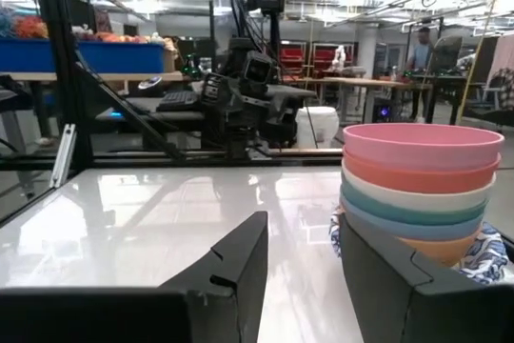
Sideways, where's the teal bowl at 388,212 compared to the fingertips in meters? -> right: 0.09 meters
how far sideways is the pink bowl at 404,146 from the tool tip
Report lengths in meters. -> right: 0.10 meters
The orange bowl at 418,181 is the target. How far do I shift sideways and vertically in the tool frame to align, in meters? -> right: 0.11 meters / down: 0.04 meters
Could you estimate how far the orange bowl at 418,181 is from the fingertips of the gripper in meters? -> 0.19 meters
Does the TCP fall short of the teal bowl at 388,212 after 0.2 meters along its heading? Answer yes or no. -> no
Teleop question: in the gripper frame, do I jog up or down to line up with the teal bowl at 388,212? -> down
